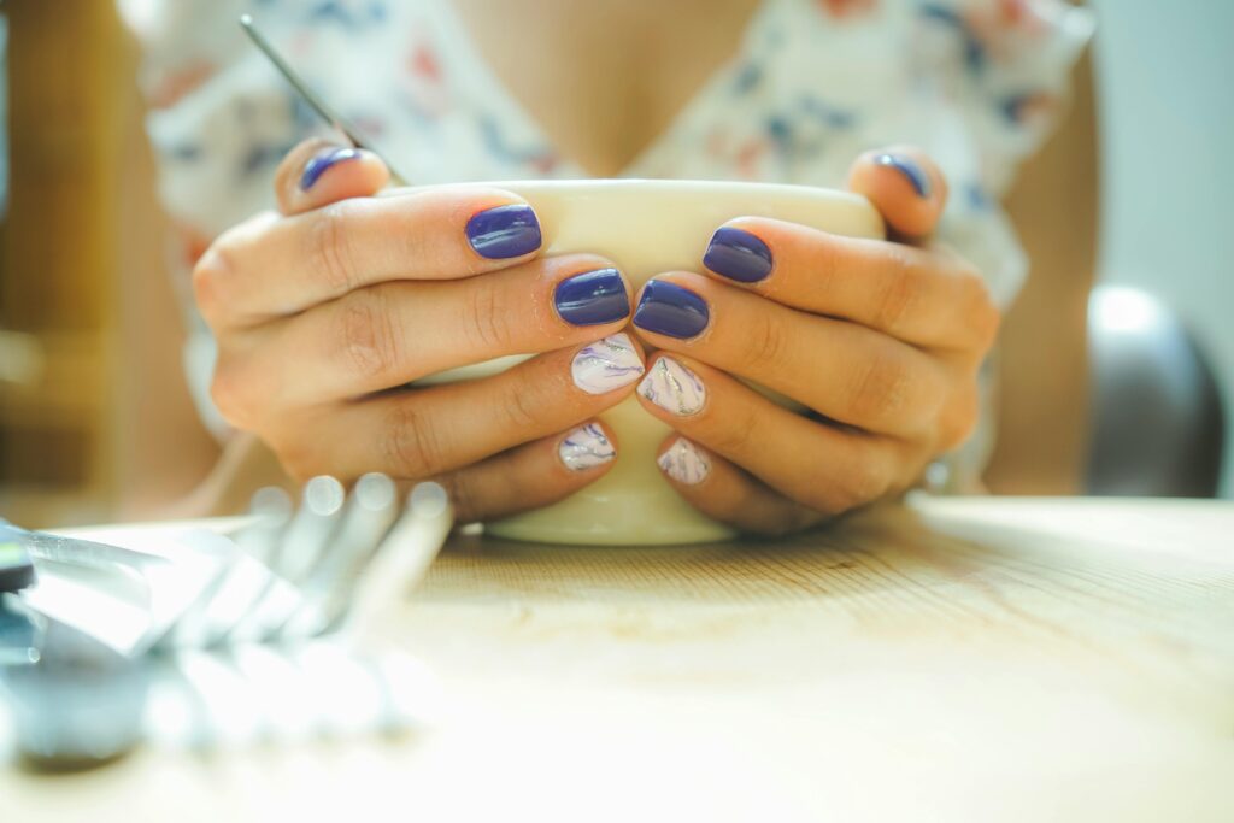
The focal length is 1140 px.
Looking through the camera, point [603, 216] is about 8 inches away.
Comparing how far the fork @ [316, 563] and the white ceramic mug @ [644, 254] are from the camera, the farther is the white ceramic mug.
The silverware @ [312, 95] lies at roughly 9 inches from the camera.
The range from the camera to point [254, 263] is 9 inches.
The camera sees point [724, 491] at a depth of 9 inches.
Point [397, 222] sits 9 inches from the camera.
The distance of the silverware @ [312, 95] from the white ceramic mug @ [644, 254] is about 3 inches.
